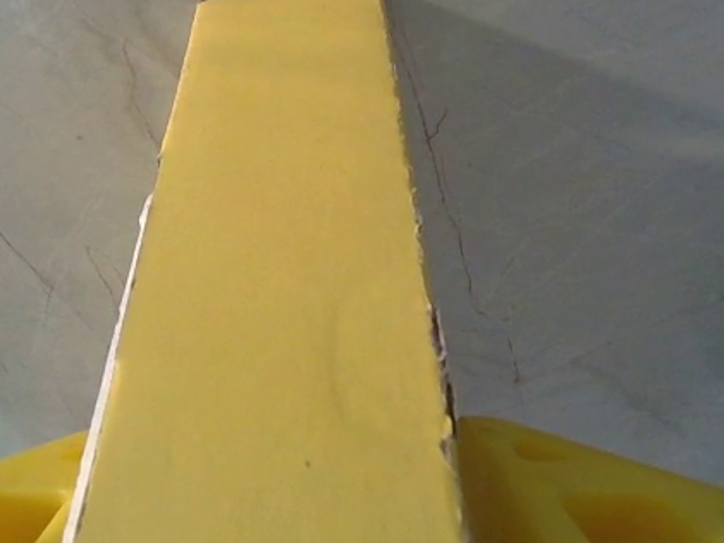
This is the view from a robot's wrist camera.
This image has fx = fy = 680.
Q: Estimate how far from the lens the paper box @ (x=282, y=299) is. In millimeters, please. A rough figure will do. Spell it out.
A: seventy millimetres
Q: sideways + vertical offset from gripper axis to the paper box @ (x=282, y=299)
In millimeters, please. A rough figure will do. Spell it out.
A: left three millimetres and up thirty-two millimetres
